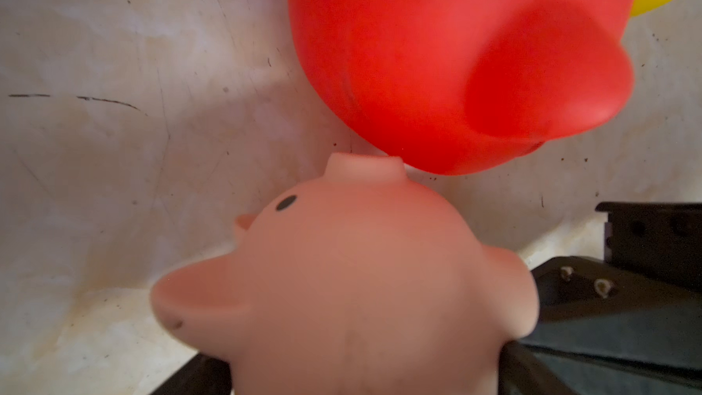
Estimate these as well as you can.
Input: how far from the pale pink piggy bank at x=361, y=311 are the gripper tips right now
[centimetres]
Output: 3.9
